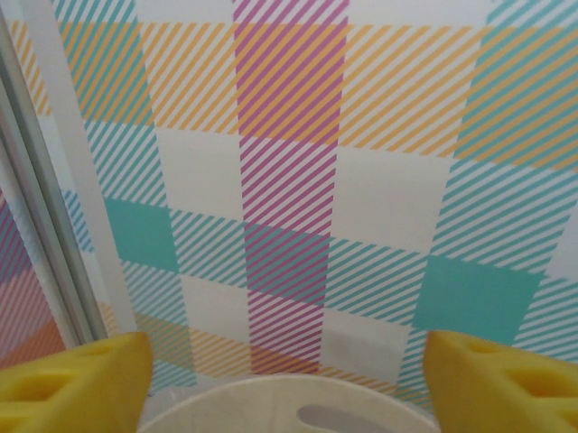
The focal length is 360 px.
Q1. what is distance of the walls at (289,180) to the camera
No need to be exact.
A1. 32 centimetres.

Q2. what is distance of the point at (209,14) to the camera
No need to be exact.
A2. 27 centimetres.

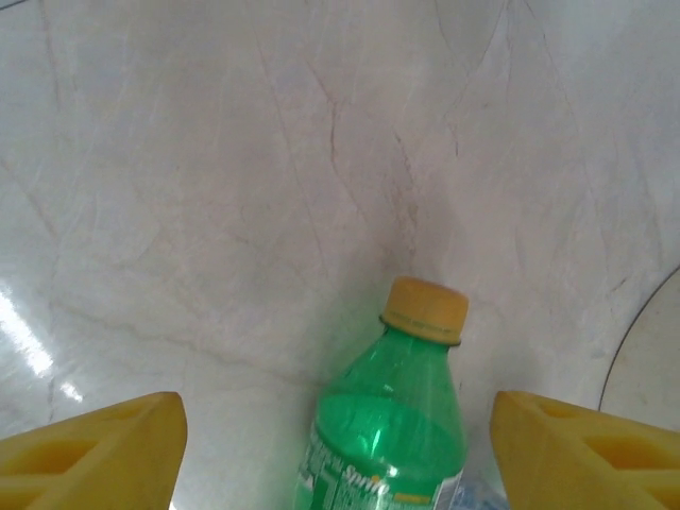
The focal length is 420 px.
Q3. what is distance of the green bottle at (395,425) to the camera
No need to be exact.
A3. 14 centimetres.

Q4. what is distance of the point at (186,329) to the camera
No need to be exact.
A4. 17 centimetres.

